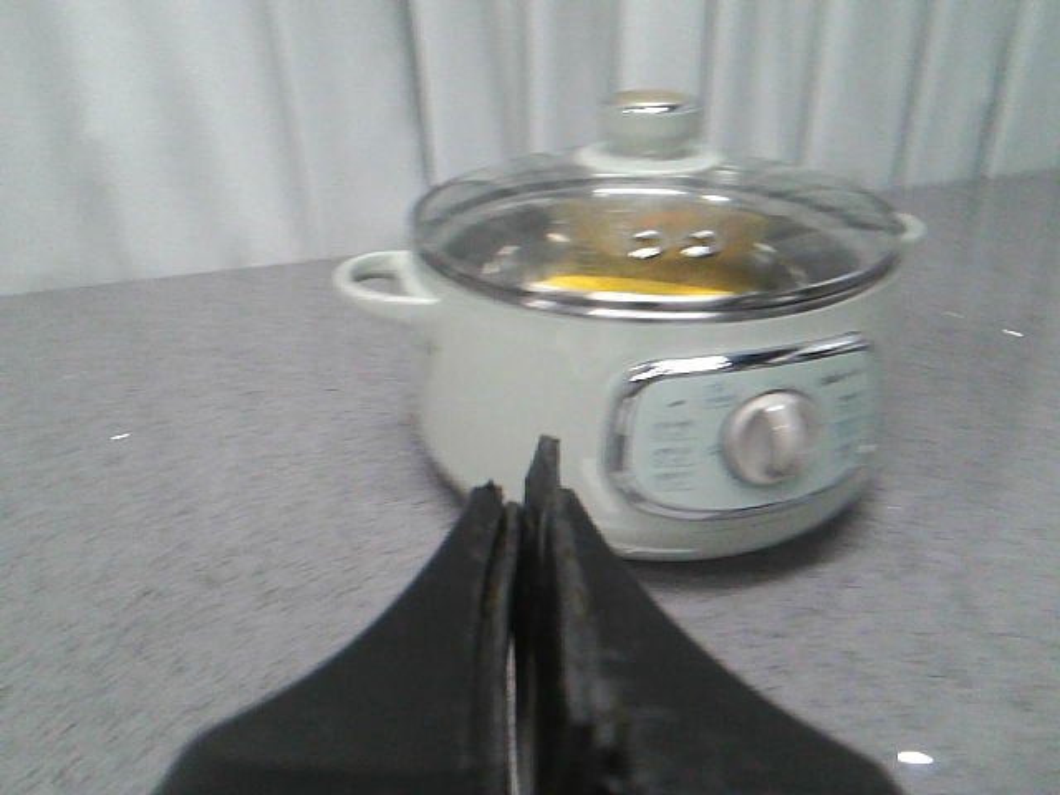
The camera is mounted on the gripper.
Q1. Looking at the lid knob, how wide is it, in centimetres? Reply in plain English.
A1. I'd say 4.5 cm.

